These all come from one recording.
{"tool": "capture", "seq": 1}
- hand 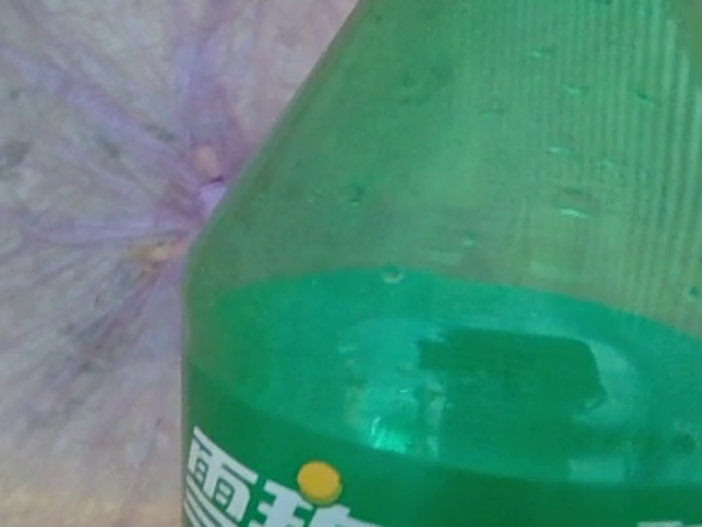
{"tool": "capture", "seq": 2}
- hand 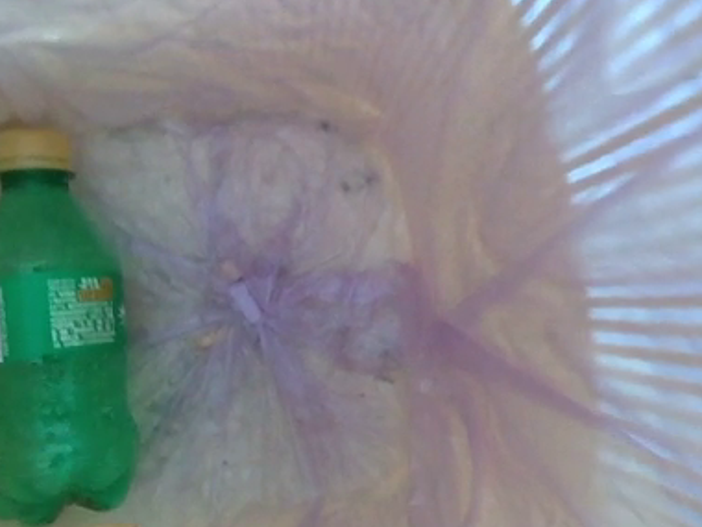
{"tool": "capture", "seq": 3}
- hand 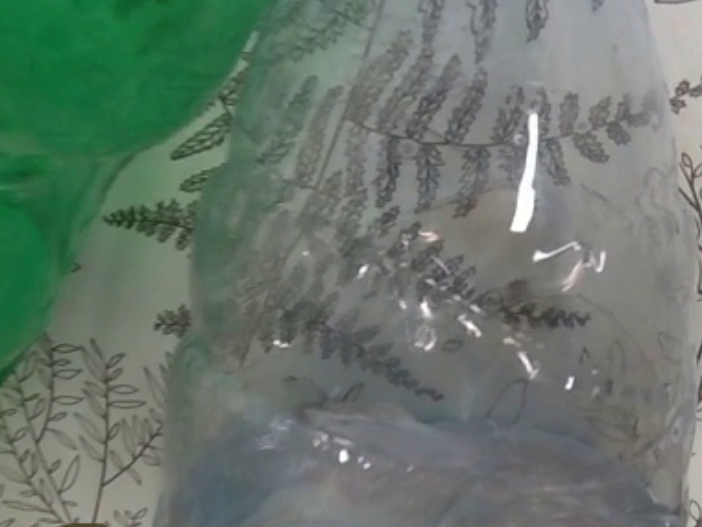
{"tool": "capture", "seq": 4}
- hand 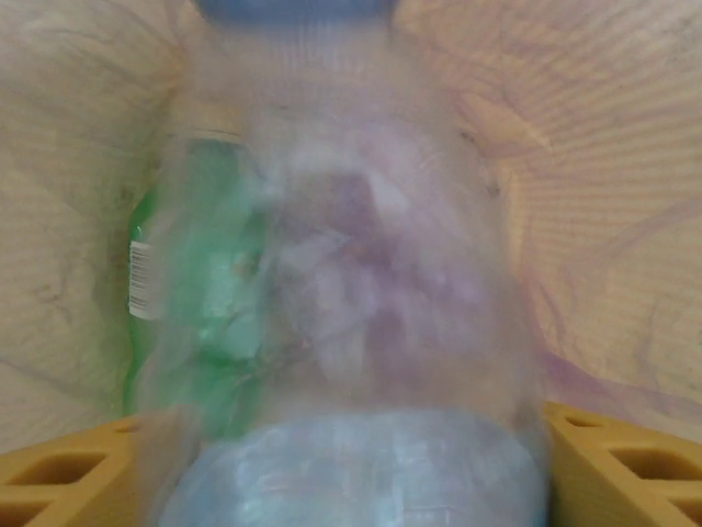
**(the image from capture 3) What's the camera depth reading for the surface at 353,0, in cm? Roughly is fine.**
10 cm

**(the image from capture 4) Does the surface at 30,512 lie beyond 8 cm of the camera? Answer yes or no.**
No

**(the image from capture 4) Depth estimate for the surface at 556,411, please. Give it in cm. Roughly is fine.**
8 cm

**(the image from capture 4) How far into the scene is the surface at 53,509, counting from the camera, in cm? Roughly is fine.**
6 cm

